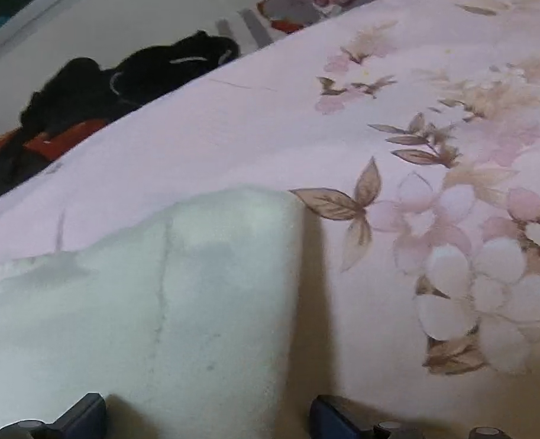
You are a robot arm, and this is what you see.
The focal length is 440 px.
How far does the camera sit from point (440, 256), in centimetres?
From the lens, point (440, 256) is about 17.6 centimetres away.
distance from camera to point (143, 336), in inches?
Point (143, 336) sits 5.5 inches from the camera.
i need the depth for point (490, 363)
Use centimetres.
The camera is separated from point (490, 363) by 13.7 centimetres.
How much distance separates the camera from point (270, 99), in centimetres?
Relative to the camera, point (270, 99) sits at a depth of 31.9 centimetres.
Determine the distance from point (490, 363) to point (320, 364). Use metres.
distance from point (490, 363) to point (320, 364) is roughly 0.066 metres
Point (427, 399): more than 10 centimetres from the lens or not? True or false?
true
